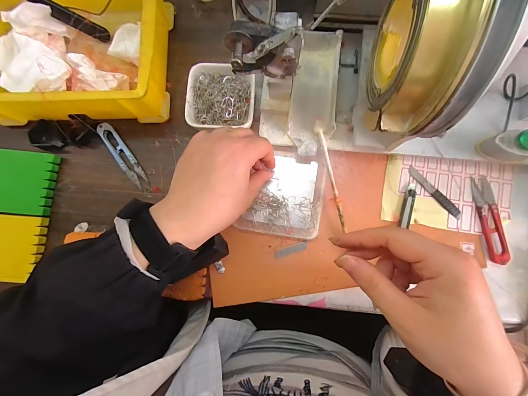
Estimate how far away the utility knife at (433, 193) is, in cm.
30.1
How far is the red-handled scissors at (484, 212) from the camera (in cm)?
29.3
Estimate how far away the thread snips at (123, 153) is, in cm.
32.8
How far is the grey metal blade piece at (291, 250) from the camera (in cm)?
30.5
